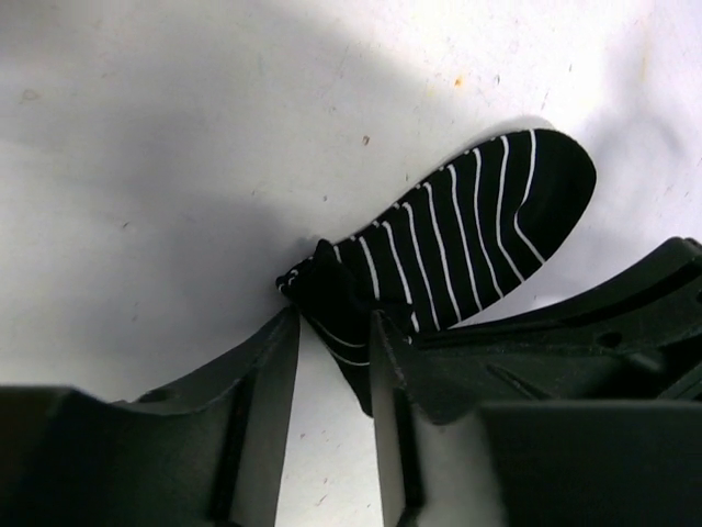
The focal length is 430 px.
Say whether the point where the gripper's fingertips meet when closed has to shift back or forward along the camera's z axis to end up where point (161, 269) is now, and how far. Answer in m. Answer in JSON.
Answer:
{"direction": "back", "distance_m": 0.032}

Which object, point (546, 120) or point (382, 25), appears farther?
point (546, 120)

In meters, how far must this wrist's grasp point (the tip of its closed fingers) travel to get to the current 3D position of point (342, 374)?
0.046

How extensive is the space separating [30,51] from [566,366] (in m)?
0.187

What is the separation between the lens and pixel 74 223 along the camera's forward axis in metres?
0.100

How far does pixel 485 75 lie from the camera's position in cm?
15.8

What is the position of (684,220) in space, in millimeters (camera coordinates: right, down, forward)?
(301, -41, 380)

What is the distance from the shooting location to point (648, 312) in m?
0.154

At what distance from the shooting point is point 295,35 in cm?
11.2

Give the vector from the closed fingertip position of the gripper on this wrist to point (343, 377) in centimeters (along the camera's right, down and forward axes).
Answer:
(0.4, 3.0, 3.6)

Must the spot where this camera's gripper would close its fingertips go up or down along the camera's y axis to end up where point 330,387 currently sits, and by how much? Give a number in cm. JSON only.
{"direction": "down", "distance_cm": 3.4}

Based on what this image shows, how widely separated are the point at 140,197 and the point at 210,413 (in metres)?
0.067

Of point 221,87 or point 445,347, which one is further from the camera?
point 445,347

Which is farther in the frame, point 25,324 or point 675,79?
point 675,79

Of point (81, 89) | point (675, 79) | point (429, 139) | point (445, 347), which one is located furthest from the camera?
point (675, 79)

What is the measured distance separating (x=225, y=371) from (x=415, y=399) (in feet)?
0.132

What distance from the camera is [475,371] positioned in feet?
0.589

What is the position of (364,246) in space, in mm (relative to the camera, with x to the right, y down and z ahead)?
(6, -7, 155)

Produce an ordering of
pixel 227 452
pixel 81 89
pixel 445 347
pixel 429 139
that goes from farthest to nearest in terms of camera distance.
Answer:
1. pixel 445 347
2. pixel 429 139
3. pixel 81 89
4. pixel 227 452

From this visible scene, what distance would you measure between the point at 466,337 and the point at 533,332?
2.7 centimetres

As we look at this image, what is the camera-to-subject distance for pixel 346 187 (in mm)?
143

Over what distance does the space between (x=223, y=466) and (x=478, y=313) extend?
187 millimetres

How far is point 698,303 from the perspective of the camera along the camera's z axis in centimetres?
14.4

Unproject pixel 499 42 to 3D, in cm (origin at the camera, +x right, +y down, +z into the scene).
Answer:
(5.5, -8.2, 15.5)

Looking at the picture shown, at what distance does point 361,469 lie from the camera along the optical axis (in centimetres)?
23.0

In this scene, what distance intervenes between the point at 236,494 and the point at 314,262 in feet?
0.275

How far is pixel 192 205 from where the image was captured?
0.378ft
